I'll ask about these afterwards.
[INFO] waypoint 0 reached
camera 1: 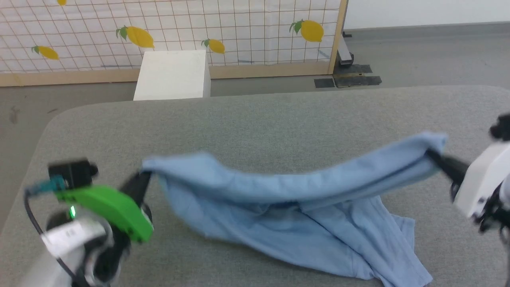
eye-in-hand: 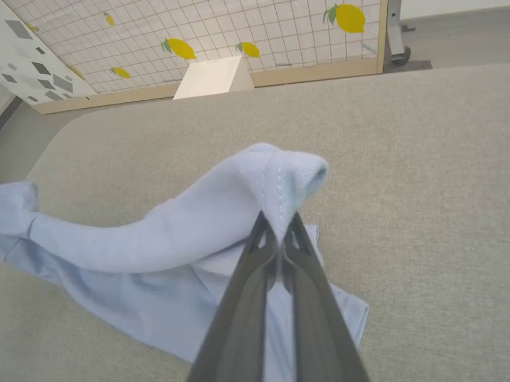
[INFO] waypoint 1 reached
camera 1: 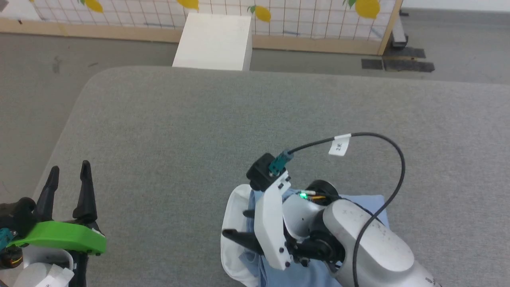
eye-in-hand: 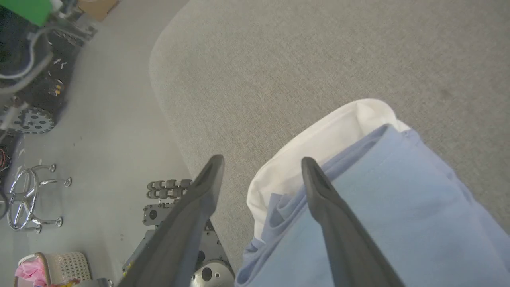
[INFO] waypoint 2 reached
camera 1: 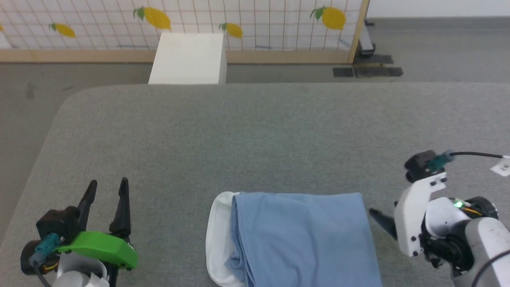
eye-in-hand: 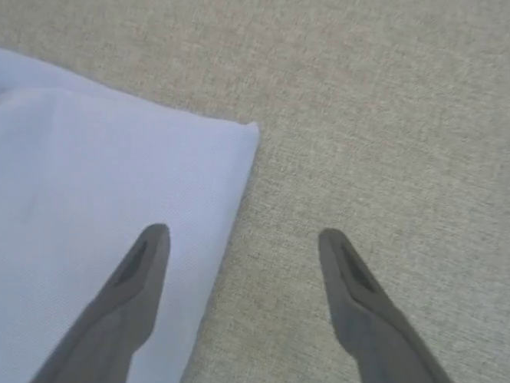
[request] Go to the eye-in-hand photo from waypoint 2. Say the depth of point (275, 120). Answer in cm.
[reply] 18.0 cm
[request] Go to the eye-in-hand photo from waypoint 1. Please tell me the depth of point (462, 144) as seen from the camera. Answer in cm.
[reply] 13.6 cm
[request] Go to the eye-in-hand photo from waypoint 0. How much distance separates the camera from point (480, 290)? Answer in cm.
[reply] 21.6 cm
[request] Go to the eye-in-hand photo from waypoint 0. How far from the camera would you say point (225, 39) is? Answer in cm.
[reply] 84.1 cm
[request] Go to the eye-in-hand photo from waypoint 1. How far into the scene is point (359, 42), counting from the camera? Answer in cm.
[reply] 20.1 cm
